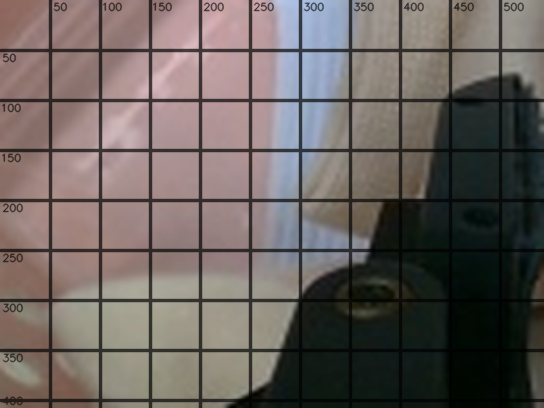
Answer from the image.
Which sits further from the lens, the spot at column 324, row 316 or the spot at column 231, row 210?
spot at column 231, row 210
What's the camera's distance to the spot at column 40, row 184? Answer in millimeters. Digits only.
212
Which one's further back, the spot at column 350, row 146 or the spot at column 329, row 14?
spot at column 329, row 14
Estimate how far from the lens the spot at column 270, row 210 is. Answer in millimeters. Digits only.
191
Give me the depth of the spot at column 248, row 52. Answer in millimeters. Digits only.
201
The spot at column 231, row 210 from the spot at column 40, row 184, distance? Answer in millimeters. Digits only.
43
